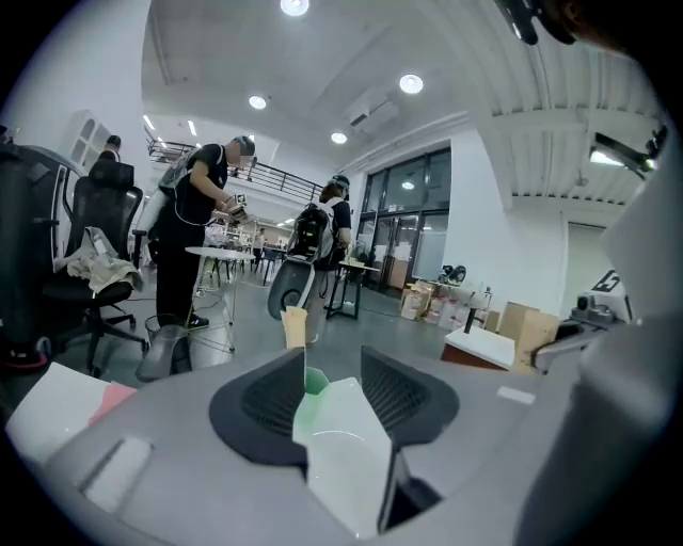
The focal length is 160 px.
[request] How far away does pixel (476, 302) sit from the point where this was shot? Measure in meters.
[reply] 2.20 m
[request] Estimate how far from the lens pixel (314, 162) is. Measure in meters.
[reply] 5.87 m
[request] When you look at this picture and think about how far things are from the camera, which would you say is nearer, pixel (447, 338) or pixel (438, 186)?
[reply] Pixel (447, 338)
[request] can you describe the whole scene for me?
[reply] it's a big indoor workspace with white walls, round ceiling lights and a railing up above. two people wearing caps and backpacks are standing by small tables, and there are boxes over by the right wall. a gripper with dark ridged fingers fills the front of the view, with something white and green between them.
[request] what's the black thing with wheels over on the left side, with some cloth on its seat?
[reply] an office chair
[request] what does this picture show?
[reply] a wide fisheye view past a gripper's dark jaws into a bright workspace where a couple of people stand at tables.
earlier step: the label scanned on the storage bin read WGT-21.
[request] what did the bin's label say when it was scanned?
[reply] the bin's label read WGT-21.
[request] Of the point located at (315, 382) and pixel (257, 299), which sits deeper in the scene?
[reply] Pixel (257, 299)
